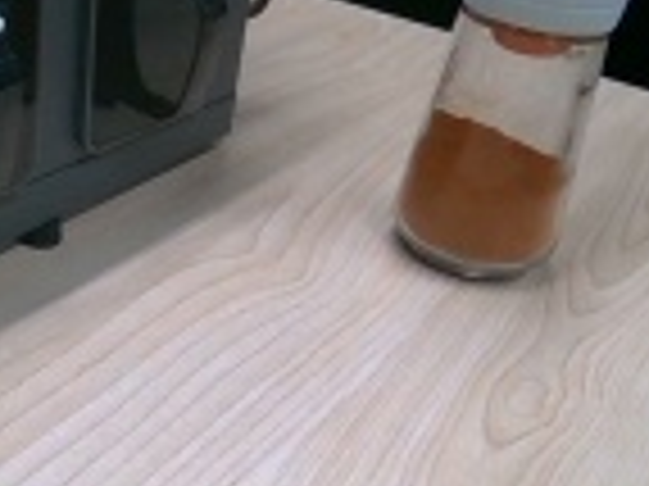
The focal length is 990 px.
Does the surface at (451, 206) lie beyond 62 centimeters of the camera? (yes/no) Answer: no
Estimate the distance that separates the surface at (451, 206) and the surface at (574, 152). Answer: Just about 5.3 centimeters.
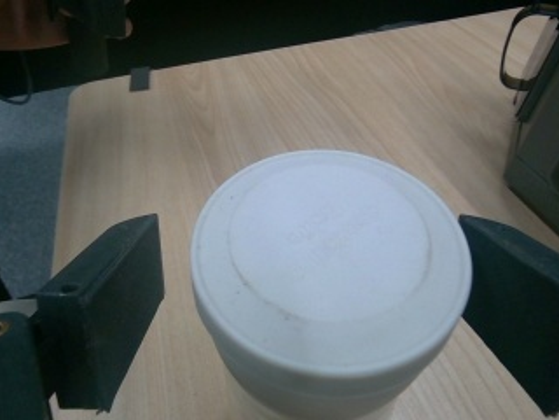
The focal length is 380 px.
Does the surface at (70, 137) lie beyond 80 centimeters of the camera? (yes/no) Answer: no
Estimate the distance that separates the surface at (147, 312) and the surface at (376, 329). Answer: Just about 5.4 centimeters.
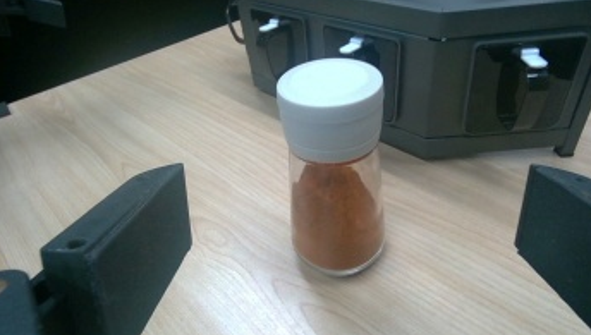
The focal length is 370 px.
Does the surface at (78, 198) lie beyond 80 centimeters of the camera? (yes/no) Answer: no
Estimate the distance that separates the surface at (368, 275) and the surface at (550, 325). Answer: Just about 11.5 centimeters.
